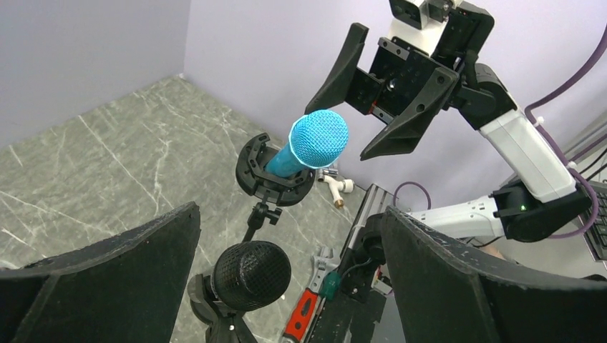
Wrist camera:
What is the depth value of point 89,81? ~27.8 inches.
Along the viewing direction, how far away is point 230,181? ~30.2 inches.
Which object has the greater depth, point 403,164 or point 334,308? Point 403,164.
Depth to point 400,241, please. ~4.7 inches.
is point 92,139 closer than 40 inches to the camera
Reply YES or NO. YES.
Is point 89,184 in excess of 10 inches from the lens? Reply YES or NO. YES.
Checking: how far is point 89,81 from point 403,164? ~32.4 inches.
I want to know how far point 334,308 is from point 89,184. ~22.1 inches.
